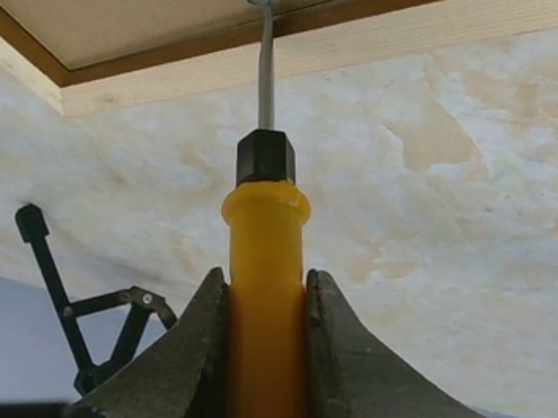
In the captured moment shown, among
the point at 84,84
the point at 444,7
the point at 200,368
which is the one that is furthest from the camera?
the point at 84,84

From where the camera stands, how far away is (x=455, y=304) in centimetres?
34.9

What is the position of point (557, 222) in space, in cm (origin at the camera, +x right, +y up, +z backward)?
(10.4, -0.5, -25.5)

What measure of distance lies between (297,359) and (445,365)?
0.346m

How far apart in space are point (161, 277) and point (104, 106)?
235 millimetres

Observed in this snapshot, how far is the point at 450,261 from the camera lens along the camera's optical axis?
310mm

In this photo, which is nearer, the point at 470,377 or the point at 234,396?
the point at 234,396

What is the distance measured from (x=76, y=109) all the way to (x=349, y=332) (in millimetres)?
169

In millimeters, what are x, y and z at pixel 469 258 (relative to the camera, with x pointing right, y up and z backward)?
(84, -22, -302)

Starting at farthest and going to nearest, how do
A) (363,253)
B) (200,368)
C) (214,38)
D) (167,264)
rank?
(167,264) > (363,253) > (214,38) > (200,368)

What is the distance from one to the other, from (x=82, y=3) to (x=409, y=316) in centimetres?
25.5

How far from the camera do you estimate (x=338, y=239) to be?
32.5 centimetres

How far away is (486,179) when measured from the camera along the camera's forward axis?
0.243m

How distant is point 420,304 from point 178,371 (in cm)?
28.6

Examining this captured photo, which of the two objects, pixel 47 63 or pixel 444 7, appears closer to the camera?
pixel 444 7

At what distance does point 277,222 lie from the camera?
138 millimetres

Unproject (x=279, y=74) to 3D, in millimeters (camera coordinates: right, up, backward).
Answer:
(0, 38, -193)

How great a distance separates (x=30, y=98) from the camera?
0.293m

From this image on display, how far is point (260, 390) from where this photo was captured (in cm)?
11.4

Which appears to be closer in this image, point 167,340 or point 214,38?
point 167,340

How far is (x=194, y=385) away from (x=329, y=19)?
11.2 centimetres

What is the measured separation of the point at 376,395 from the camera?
8.6 cm

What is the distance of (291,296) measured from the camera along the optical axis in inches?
5.05
